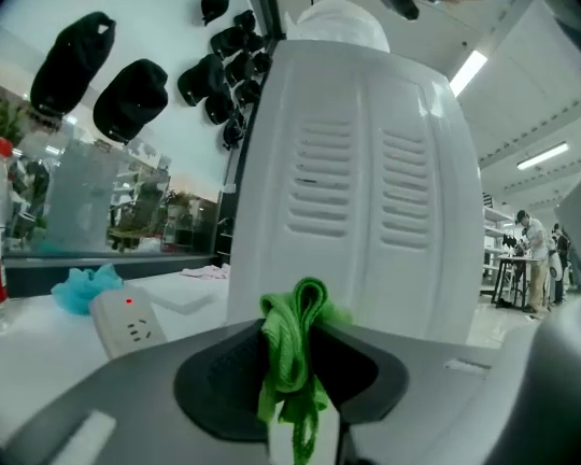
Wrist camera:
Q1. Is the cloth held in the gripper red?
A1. No, it's green.

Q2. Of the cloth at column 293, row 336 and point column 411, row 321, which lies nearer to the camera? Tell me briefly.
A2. Should be the cloth at column 293, row 336.

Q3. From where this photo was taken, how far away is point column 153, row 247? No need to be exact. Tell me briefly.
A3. Looks like 0.52 m.

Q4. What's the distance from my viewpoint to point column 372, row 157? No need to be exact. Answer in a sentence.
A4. The depth is 0.14 m.

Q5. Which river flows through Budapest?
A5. The Danube flows through Budapest.

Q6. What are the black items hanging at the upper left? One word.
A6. Caps

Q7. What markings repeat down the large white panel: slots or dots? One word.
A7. Slots

